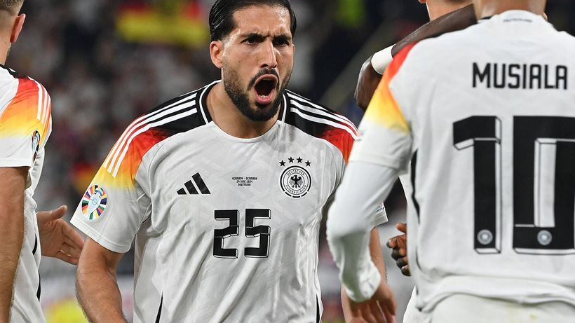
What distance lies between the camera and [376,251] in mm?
8998

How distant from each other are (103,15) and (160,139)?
1034 inches

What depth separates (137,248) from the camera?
923 cm

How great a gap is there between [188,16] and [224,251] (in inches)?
1025

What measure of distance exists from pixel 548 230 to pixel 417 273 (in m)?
0.52

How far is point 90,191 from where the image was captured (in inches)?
352

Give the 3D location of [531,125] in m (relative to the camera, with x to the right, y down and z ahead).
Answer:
(0.70, -0.10, 6.27)

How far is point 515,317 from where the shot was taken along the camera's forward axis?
6.20 m

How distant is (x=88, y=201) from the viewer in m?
8.94

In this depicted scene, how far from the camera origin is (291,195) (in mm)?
8985

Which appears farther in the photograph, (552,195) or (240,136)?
(240,136)

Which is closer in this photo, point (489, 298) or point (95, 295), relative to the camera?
point (489, 298)

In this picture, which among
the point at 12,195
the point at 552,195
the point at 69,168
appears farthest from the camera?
the point at 69,168

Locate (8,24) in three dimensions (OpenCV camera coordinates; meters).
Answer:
(-1.19, -0.59, 9.33)

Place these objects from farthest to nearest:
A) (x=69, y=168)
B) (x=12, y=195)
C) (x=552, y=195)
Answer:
(x=69, y=168) > (x=12, y=195) > (x=552, y=195)

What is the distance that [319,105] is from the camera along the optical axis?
953cm

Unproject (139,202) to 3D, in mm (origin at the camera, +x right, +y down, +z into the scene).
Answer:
(-607, 167, 8985)

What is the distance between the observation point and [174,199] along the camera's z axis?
888 centimetres

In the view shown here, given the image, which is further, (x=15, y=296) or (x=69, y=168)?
(x=69, y=168)

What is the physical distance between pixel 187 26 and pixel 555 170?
28607mm

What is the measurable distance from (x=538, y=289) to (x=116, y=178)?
3.06 m

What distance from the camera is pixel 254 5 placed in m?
9.08

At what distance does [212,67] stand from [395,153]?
1078 inches
